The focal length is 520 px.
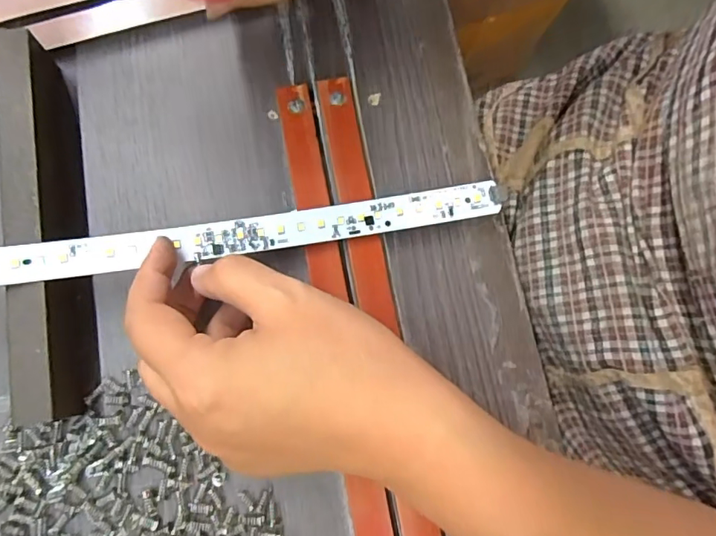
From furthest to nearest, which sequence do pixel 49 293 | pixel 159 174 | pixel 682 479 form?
1. pixel 682 479
2. pixel 159 174
3. pixel 49 293

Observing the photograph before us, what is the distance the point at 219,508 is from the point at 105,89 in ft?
0.75

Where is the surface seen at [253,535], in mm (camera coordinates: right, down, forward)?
(-48, 123, 233)

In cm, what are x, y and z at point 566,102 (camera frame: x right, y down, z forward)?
(15.1, -12.1, 39.1)

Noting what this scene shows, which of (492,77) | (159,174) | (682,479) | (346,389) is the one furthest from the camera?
(492,77)

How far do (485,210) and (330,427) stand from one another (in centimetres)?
14.1

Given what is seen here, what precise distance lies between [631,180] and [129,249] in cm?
27.5

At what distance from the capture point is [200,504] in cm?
23.5

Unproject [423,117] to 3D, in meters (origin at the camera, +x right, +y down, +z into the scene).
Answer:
(0.035, -0.083, 0.288)

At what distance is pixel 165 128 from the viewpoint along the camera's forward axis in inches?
10.78

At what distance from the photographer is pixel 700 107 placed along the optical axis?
23.7cm

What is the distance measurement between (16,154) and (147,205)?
0.06 metres

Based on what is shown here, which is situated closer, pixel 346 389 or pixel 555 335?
pixel 346 389

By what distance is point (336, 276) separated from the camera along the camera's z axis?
260 millimetres

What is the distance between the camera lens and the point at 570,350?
31.5cm

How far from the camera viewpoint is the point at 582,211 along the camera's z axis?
315mm

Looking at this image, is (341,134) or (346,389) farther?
(341,134)

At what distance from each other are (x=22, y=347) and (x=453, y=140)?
23.5cm

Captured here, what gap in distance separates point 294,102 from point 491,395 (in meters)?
0.18

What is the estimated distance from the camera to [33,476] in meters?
0.23

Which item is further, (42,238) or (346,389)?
(42,238)

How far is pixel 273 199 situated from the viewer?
27.0 centimetres

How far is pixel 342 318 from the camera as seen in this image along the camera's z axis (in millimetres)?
195
